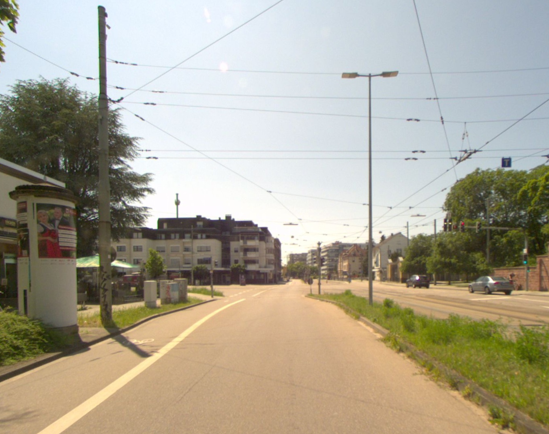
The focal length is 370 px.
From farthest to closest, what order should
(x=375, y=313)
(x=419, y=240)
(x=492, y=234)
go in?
(x=419, y=240), (x=492, y=234), (x=375, y=313)

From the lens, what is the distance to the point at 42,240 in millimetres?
10159

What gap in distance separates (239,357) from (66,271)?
5.84 metres

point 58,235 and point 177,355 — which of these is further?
point 58,235

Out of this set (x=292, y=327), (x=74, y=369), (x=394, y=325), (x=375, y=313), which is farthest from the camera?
(x=375, y=313)

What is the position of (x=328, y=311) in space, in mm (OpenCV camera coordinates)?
(2596, 4506, 16880)

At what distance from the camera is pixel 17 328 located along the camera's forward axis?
7942 mm

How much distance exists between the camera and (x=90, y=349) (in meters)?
9.14

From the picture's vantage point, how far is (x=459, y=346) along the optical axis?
687 centimetres

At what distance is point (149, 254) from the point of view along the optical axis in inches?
3151

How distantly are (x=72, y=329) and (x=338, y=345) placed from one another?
7.50 m

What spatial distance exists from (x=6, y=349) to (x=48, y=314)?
279 cm

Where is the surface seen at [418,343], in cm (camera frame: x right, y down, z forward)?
(304, 266, 730)

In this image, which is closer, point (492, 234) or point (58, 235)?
point (58, 235)

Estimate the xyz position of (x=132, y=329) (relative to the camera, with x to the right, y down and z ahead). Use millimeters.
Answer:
(-4902, 3941, 12597)

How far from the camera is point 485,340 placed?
688cm

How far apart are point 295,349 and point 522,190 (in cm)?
3983

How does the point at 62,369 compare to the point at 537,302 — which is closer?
the point at 62,369

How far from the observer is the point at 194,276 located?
75.0 meters

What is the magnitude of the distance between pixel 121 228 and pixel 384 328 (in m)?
30.3

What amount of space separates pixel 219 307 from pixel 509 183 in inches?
1400

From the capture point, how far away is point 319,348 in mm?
8237

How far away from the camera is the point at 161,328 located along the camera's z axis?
1307cm
